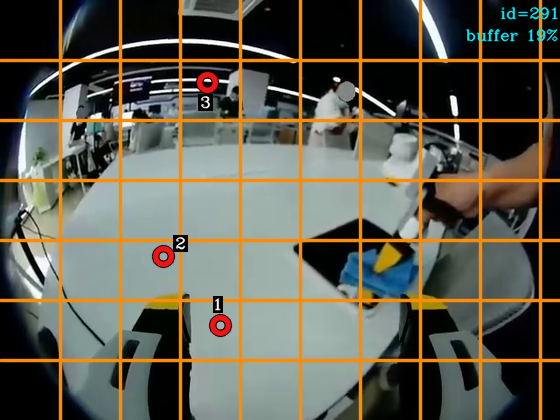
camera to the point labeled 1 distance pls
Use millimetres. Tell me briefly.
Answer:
Looks like 166 mm.
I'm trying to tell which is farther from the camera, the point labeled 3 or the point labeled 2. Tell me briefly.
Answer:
The point labeled 3, I'd say.
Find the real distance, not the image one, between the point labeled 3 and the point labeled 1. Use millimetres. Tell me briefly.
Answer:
6646 mm
